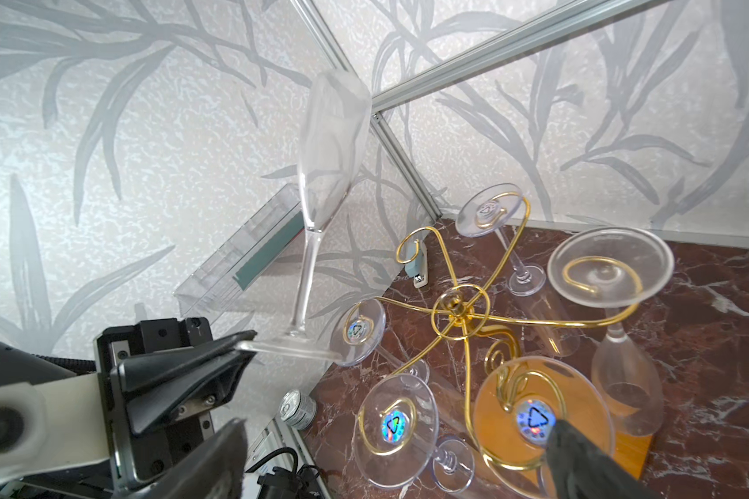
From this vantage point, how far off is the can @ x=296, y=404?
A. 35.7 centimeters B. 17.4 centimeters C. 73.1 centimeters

C

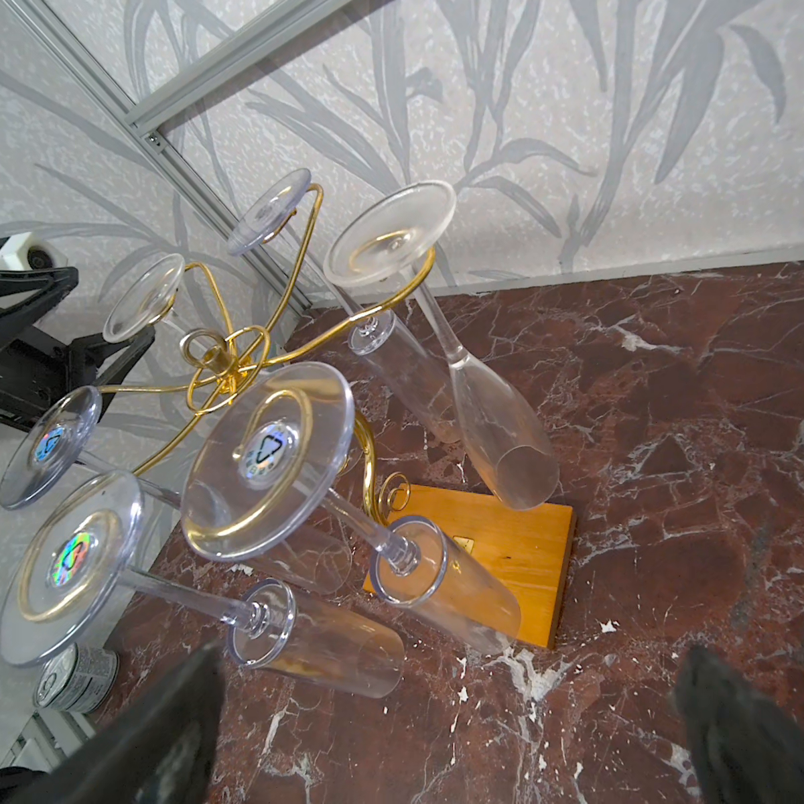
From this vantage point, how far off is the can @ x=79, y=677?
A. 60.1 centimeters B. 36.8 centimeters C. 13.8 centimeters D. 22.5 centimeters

A

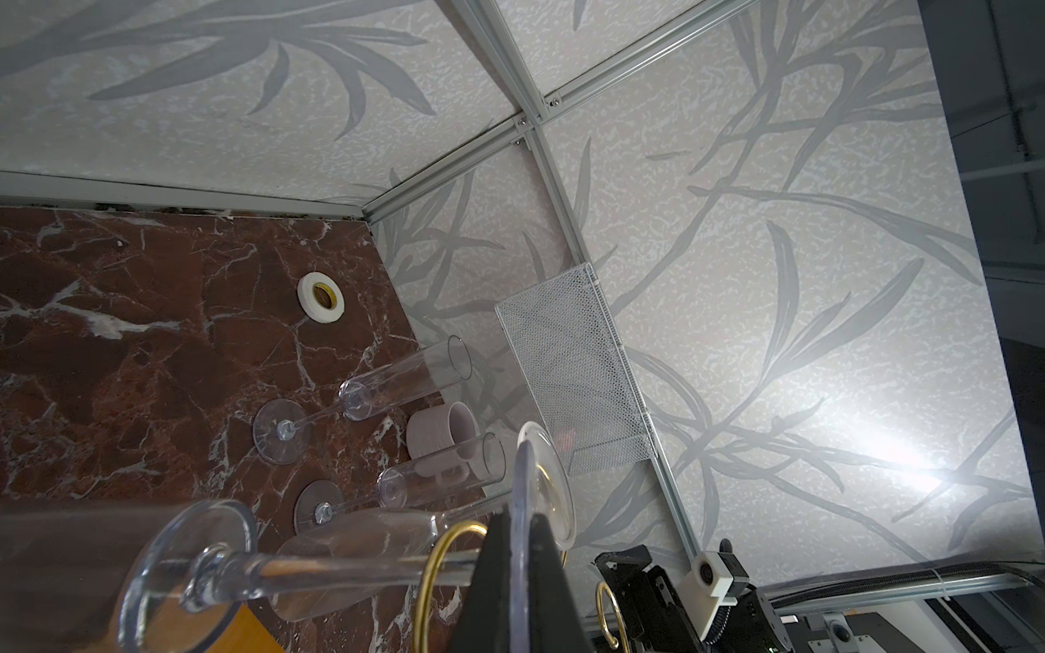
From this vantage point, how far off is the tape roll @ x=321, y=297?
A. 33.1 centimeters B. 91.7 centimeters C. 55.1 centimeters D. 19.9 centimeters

C

